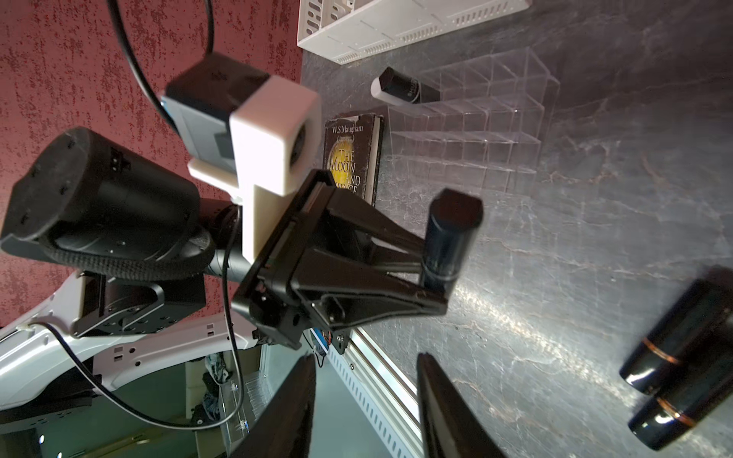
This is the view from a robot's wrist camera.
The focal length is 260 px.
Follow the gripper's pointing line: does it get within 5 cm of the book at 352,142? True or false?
True
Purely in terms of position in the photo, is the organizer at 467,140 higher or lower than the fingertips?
Higher
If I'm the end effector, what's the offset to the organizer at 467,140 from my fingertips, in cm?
11.5 right, then 3.8 up, then 23.4 forward
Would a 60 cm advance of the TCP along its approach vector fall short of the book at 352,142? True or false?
False
